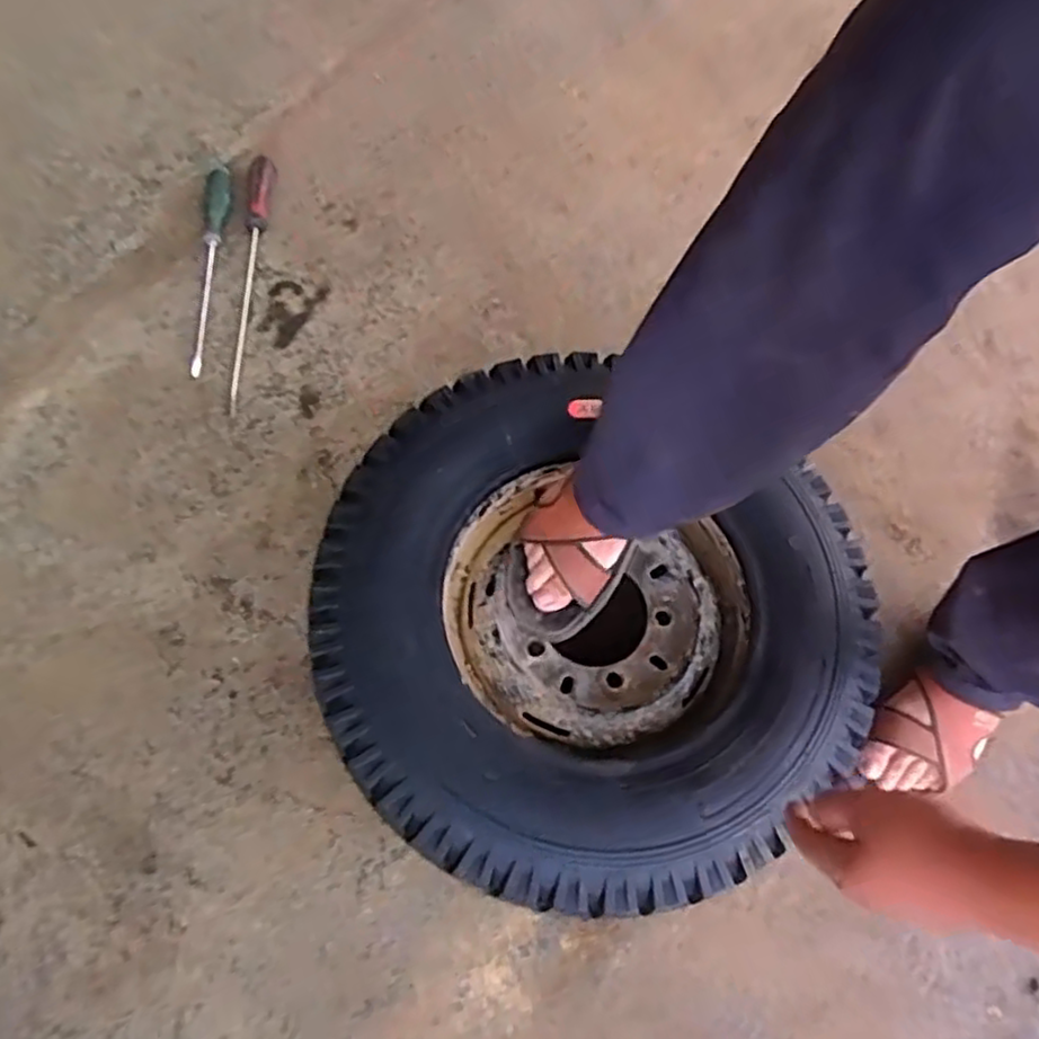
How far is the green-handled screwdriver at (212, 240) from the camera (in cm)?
101.1
